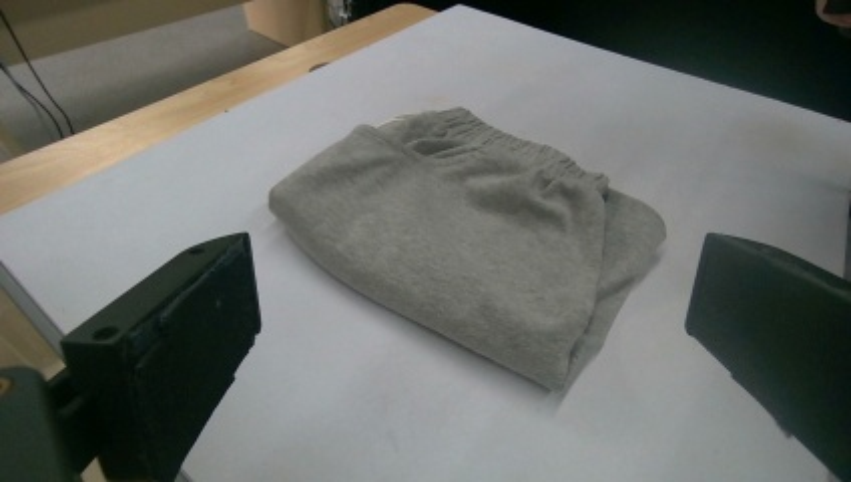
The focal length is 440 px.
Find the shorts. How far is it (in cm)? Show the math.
Pixel: (472, 231)
Opposite edges: (319, 152), (620, 305)
Apparent size = √((620 - 319)² + (305 - 152)²) = 338 px
True size ≈ 22.5 cm
Depth = focal length · true size / apparent size = 440 · 22.5 / 338 = 29.3 cm
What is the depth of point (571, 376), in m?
0.245
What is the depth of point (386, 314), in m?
0.269
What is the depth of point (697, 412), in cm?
23.4
